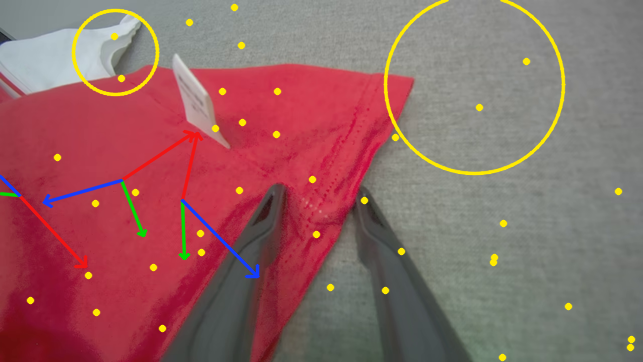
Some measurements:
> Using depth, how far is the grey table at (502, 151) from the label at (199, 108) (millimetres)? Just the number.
121
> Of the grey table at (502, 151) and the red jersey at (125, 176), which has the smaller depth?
grey table
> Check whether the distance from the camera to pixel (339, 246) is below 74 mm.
no
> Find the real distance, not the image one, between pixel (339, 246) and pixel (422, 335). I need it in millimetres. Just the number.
42
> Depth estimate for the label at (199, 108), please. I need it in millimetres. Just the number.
101
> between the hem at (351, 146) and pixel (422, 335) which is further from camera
hem at (351, 146)
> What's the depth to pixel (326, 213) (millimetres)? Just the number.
94
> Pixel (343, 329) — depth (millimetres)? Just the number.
80
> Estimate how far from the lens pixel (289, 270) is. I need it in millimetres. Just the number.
90
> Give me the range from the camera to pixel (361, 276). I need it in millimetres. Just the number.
85
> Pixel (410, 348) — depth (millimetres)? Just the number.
55
